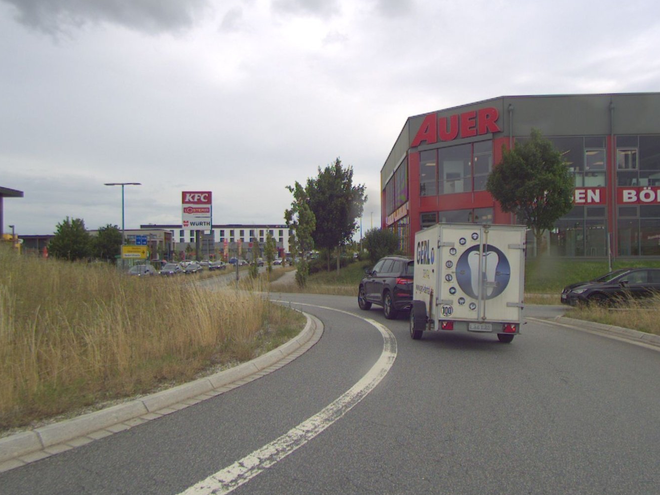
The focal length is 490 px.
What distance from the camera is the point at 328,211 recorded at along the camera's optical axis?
3354cm

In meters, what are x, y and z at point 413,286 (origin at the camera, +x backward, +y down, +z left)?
(-10.49, 0.79, -1.78)

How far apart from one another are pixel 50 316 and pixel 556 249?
36723 mm

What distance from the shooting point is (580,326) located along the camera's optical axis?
38.3ft

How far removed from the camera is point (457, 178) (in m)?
37.1

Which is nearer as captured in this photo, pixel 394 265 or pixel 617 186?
pixel 394 265

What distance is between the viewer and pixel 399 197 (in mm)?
42116

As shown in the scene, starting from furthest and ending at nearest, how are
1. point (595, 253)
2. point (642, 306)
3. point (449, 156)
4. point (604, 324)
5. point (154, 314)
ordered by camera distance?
point (449, 156) → point (595, 253) → point (642, 306) → point (604, 324) → point (154, 314)

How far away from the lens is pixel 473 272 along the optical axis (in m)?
8.00

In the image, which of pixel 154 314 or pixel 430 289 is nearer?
pixel 430 289

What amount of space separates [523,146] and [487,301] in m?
21.4

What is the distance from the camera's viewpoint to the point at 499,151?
90.8ft

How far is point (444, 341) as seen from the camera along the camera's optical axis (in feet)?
26.3

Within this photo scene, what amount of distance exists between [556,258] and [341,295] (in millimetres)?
17351

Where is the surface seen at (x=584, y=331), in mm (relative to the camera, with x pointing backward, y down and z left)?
(-10736, 1738, -5502)

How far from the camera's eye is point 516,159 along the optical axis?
26.4m

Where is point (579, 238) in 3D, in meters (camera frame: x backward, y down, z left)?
(-35.22, -0.58, -17.70)

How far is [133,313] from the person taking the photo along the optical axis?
8.91m

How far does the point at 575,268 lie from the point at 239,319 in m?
24.8

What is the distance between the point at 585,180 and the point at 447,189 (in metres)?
9.06

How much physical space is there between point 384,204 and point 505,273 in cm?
4703

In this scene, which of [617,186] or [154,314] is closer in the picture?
[154,314]

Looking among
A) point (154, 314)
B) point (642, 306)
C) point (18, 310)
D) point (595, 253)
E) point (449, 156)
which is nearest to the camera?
point (18, 310)
